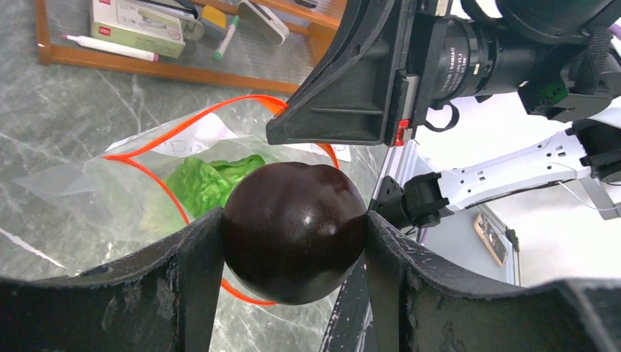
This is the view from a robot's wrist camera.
> Does the round dark purple fruit measure wider than 90 millimetres across? Yes or no?
No.
